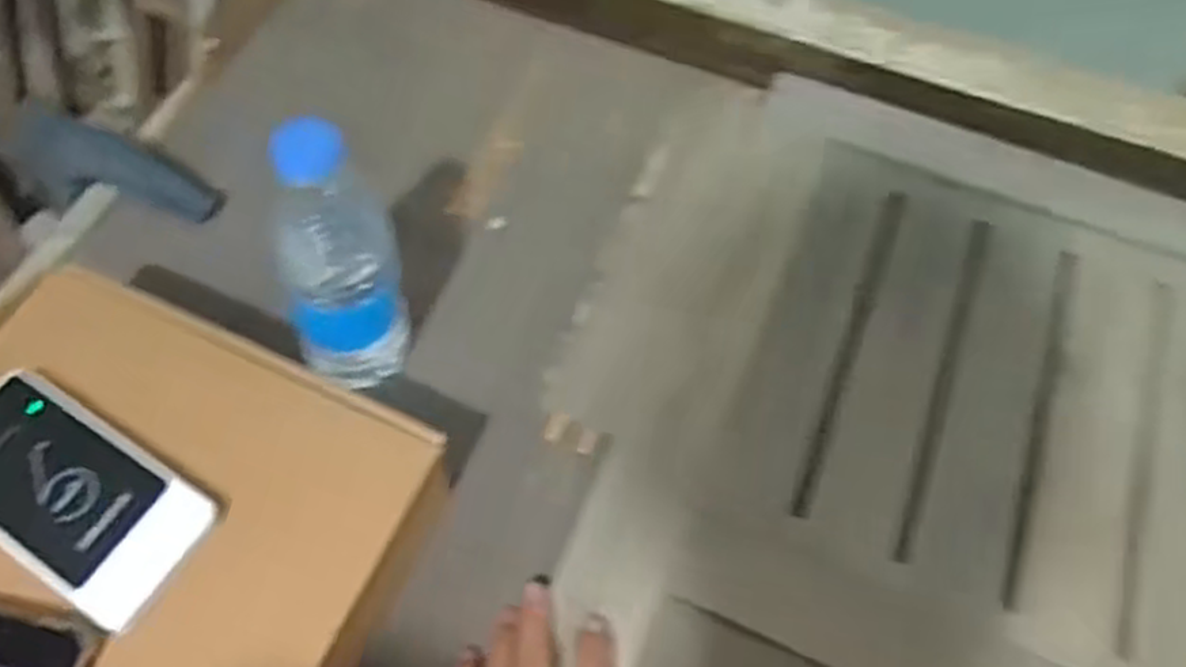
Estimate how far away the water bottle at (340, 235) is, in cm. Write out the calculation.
Edge pixels: (310, 115), (361, 389)
Real size ≈ 15.8 cm
Size in pixels = √((361 - 310)² + (389 - 115)²) = 279 px
Focal length ≈ 1000 px
Distance = focal length · real size / size in pixels = 1000 · 15.8 / 279 = 56.6 cm
